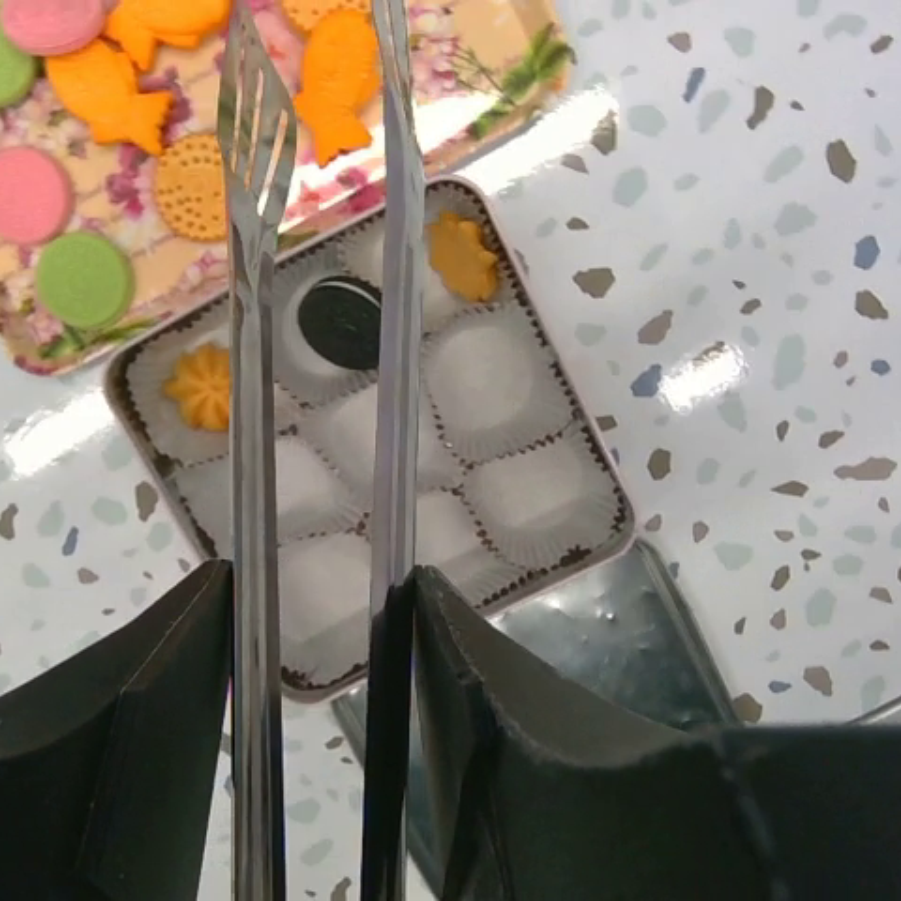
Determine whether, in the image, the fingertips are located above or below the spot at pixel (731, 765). above
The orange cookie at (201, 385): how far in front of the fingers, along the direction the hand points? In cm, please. about 17 cm
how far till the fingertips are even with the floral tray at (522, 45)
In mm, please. about 284 mm
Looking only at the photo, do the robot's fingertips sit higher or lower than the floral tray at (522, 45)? lower
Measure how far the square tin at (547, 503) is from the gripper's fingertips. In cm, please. about 24 cm
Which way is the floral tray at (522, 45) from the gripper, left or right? right
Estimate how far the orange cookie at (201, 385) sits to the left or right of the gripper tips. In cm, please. 7 cm left
